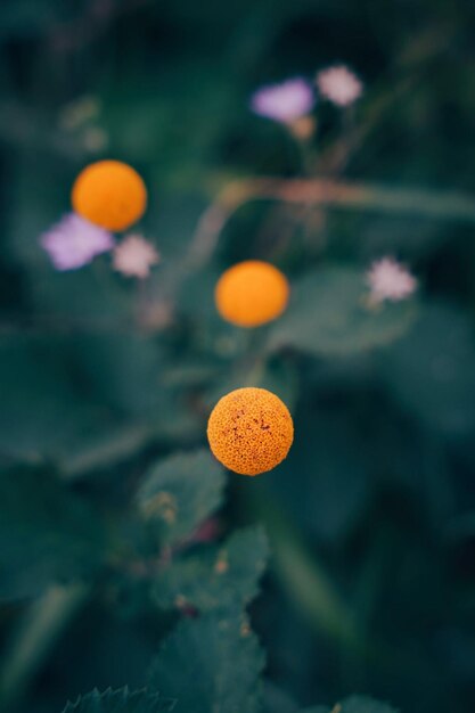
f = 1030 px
If I'm looking through this camera, how far away is the out-of-focus blossom at x=75, y=242 in millimeters? No need to be exact.
Answer: 235 mm
What's the real length of the green leaf at x=337, y=316, longest dimension in millimeters? No need to be exact.
Answer: 31 mm
Depth reading at the green leaf at x=337, y=316 in millimeters? No need to be exact.
Answer: 227 mm
Edge to edge, how wide is the green leaf at x=337, y=316 in millimeters? No need to be exact.
Answer: 19 mm
Please work out how wide the out-of-focus blossom at x=75, y=242 is. (Unit: millimeters) No need to be exact.
Answer: 13 mm
